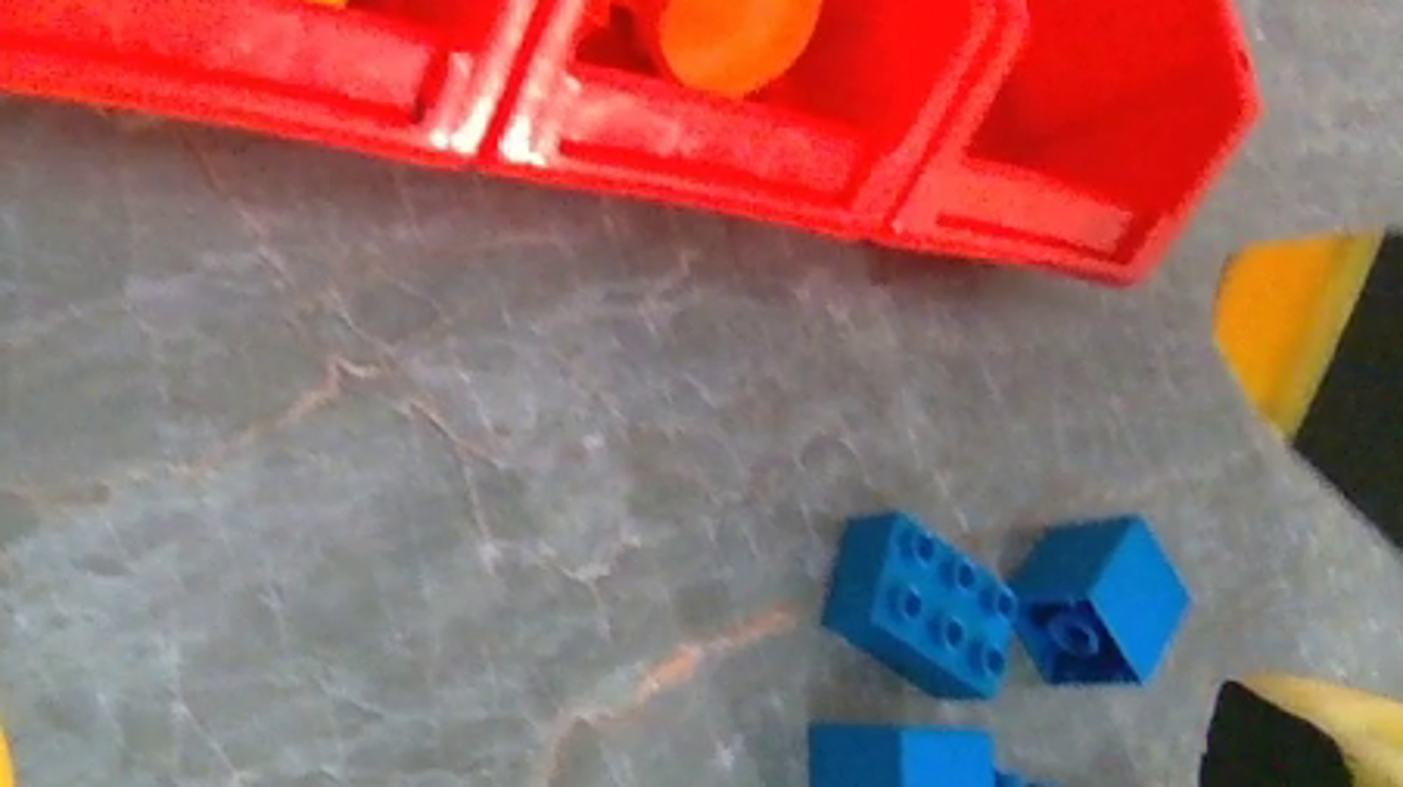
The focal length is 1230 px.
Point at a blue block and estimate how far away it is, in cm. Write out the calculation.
Position in the image: (913, 601)
Opposite edges: (840, 555), (1007, 663)
Span in pixels = √((1007 - 840)² + (663 - 555)²) = 199 px
Actual span ≈ 5.3 cm
Depth = focal length · actual span / span in pixels = 1230 · 5.3 / 199 = 32.8 cm
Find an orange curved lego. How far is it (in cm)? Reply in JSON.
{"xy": [738, 23], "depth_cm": 31.4}
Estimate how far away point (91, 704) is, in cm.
22.2
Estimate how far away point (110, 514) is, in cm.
23.3
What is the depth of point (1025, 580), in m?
0.361
